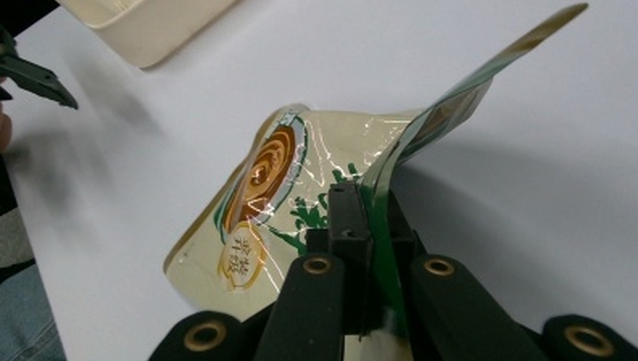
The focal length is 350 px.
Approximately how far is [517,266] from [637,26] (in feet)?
0.462

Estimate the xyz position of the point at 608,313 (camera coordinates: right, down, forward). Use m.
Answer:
(0.100, 0.046, 0.119)

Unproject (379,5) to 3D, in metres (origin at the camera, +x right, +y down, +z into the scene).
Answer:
(0.044, -0.126, 0.251)

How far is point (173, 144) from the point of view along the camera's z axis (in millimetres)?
247

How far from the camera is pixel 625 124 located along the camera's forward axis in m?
0.149

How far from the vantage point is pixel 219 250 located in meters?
0.172

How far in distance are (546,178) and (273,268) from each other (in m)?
0.124

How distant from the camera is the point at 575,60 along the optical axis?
0.569 ft

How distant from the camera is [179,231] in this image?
204mm

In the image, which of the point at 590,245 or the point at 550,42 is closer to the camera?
the point at 590,245

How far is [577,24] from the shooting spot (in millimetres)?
185

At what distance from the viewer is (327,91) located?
0.222 meters

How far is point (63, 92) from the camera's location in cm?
22.0

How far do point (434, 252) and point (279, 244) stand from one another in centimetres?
6.7

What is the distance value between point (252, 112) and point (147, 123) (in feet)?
0.309

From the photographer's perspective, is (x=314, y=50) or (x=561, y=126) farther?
(x=314, y=50)

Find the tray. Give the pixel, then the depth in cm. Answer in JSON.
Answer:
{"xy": [153, 20], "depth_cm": 27.9}

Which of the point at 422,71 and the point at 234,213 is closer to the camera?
the point at 234,213
